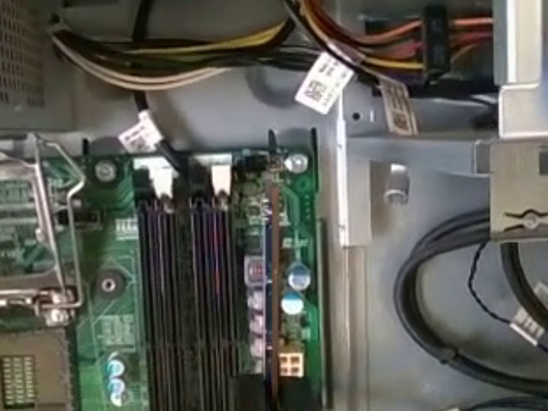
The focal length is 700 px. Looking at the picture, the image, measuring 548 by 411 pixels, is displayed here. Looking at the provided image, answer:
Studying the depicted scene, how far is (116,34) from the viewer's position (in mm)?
263

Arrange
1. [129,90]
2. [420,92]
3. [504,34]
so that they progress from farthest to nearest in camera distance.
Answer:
[129,90]
[420,92]
[504,34]

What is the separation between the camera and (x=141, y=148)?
0.266 meters

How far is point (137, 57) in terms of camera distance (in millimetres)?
251

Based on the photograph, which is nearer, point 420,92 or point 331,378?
point 420,92

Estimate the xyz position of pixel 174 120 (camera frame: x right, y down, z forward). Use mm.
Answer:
(-39, -33, 267)

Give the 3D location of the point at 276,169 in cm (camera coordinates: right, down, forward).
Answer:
(0.1, -1.4, 26.4)

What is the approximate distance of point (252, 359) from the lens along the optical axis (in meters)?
0.263

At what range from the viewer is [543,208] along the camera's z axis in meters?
0.228

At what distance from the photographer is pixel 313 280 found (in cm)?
26.8

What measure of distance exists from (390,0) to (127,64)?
0.095 meters

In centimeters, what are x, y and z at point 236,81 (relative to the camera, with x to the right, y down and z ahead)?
(-1.5, -4.8, 26.9)

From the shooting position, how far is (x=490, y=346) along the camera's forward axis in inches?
11.48

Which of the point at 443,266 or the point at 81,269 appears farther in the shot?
the point at 443,266

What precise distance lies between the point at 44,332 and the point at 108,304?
0.026m

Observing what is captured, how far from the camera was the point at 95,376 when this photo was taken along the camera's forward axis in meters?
0.266

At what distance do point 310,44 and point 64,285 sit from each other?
13.0cm

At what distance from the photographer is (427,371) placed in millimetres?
291

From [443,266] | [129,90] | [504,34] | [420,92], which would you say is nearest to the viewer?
[504,34]

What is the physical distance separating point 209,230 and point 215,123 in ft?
0.140

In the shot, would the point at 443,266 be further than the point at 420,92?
Yes

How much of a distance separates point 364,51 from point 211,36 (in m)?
0.064

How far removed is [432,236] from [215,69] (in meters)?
0.108
